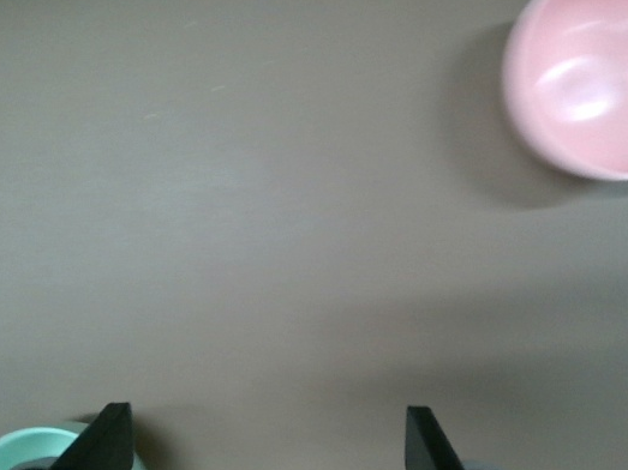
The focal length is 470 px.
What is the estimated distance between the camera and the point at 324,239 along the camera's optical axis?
1.145 feet

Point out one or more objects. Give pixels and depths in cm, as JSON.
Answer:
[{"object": "green bowl", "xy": [6, 456], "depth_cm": 31.7}, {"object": "pink bowl", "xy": [600, 72], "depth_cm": 32.5}]

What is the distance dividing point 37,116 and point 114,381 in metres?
0.220

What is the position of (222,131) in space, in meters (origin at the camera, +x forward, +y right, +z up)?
(0.356, -0.070, 0.079)

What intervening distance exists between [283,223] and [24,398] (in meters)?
0.254

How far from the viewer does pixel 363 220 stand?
1.138 feet

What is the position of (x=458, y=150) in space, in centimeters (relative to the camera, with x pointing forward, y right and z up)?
(34.1, 10.5, 6.1)

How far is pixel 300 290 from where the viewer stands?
13.76 inches

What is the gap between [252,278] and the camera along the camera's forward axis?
0.352 meters

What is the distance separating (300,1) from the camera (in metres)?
0.353

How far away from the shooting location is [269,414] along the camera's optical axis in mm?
350

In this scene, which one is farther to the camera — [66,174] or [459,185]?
[66,174]

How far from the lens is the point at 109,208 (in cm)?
36.1

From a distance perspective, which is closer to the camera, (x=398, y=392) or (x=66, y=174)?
(x=398, y=392)

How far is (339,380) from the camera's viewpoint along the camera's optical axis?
346 mm

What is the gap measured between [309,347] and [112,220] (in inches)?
7.20

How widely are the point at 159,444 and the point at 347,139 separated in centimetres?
27.7
